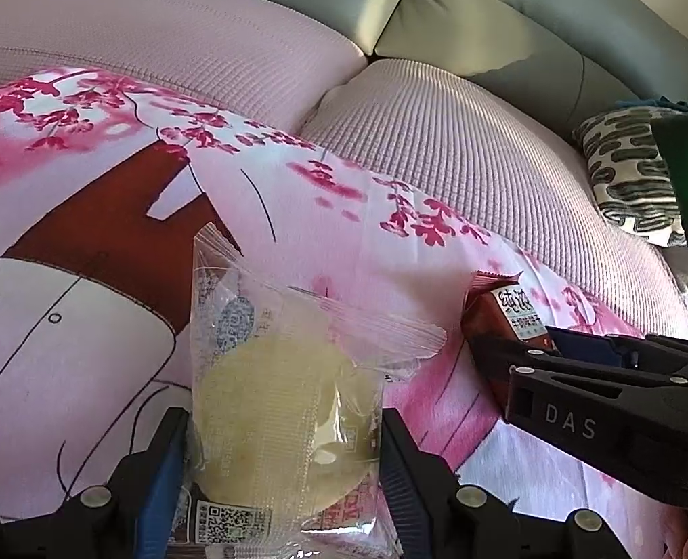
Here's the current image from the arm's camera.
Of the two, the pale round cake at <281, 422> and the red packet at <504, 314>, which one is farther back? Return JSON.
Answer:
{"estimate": "red packet"}
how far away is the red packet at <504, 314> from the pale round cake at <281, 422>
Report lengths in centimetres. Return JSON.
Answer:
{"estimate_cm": 13.5}
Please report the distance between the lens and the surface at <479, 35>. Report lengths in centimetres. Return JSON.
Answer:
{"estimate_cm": 68.3}
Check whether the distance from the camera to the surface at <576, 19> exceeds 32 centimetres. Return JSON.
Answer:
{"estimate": true}
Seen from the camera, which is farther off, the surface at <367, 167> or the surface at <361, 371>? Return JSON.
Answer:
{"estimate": "surface at <367, 167>"}
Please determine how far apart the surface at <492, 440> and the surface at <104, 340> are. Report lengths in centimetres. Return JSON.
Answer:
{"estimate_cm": 16.4}
